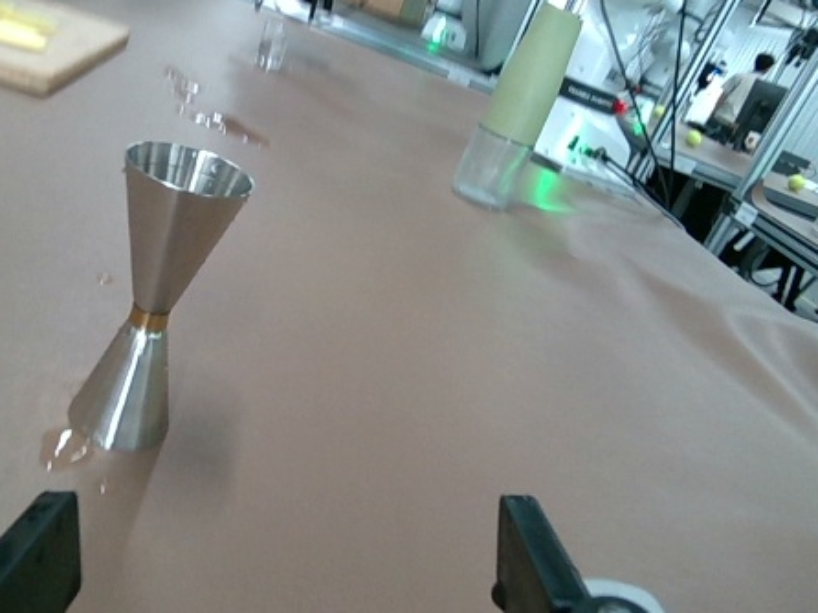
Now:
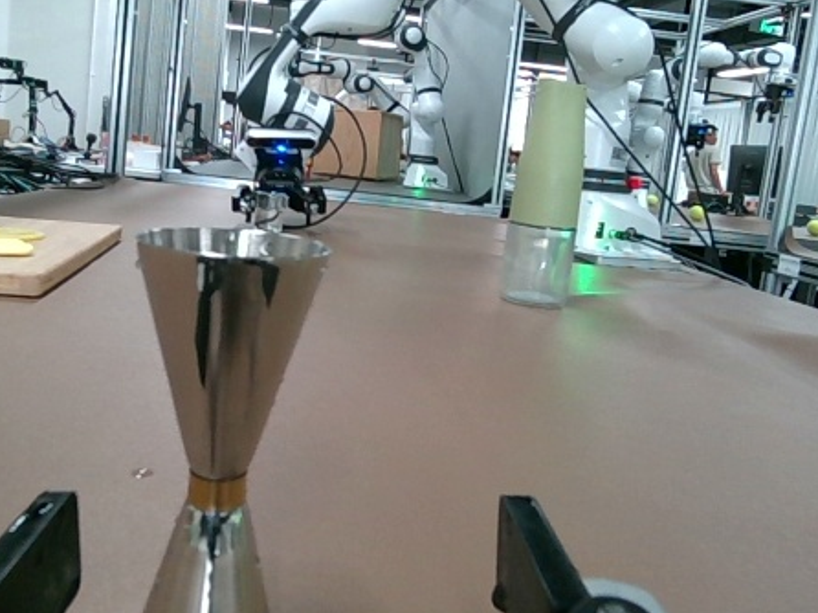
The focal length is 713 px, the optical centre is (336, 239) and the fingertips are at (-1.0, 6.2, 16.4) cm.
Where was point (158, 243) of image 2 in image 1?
[139, 165]
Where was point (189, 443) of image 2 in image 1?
[136, 285]
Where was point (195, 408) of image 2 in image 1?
[143, 266]
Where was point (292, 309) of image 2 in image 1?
[217, 225]
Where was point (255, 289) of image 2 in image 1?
[193, 211]
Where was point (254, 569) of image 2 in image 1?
[162, 370]
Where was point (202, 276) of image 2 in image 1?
[160, 193]
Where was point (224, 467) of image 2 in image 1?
[156, 306]
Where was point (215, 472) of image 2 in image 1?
[149, 307]
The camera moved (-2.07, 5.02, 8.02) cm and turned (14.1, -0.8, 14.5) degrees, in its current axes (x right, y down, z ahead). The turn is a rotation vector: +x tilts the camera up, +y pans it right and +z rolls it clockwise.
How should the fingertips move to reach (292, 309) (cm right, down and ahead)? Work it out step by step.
Match in image 1: (217, 225)
Lens distortion: small
Without the rotation = (217, 225) rotated by (-14.1, 0.8, -14.5) degrees = (247, 432)
Parallax in y = 432 - 309 = 123 px
Pixels from centre = 432 - 239 = 193 px
Depth = (focal length * move down - pixels from centre * move ahead) / parallax = (713 * 5.02 - 193 * 8.02) / 123 = (3579.26 - 1547.86) / 123 = 2031.4 / 123 = 16.5 cm
Right of the camera = (x - centre x) * depth / focal length = (292 - 336) * 16.5 / 713 = -1.0 cm
Down from the camera = (y - centre y) * depth / focal length = (309 - 239) * 16.5 / 713 = 1.6 cm
From the fingertips = (right, down, depth) - fingertips = (-1.0, 1.6, 16.5) - (-1.0, 6.2, 16.4) = (0.0, -4.6, 0.1) cm
If I closed now, would that point be between the fingertips? no
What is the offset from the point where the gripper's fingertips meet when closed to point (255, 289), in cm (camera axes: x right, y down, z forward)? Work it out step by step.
Match in image 1: (193, 211)
Lens distortion: small
Without the rotation = (193, 211) rotated by (-14.1, 0.8, -14.5) degrees = (220, 423)
Parallax in y = 423 - 289 = 134 px
Pixels from centre = 423 - 239 = 184 px
Depth = (focal length * move down - pixels from centre * move ahead) / parallax = (713 * 5.02 - 184 * 8.02) / 134 = (3579.26 - 1475.68) / 134 = 2103.58 / 134 = 15.7 cm
Right of the camera = (x - centre x) * depth / focal length = (255 - 336) * 15.7 / 713 = -1.8 cm
Down from the camera = (y - centre y) * depth / focal length = (289 - 239) * 15.7 / 713 = 1.1 cm
From the fingertips = (right, down, depth) - fingertips = (-1.8, 1.1, 15.7) - (-1.0, 6.2, 16.4) = (-0.8, -5.1, -0.7) cm
If I closed now, would that point be between the fingertips? no
